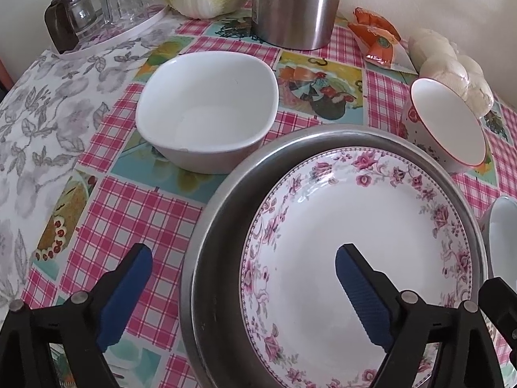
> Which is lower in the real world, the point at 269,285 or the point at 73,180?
The point at 73,180.
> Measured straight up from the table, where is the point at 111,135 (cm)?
0.0 centimetres.
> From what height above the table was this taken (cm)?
19.3 centimetres.
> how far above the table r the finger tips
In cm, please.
6.0 centimetres.
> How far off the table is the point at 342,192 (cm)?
3.4 centimetres.
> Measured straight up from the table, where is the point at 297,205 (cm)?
3.8 centimetres.
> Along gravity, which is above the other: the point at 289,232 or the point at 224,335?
The point at 224,335.
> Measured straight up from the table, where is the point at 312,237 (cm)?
3.0 centimetres.
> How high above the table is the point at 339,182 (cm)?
3.7 centimetres.
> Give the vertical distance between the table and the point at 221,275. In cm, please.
5.7 centimetres.
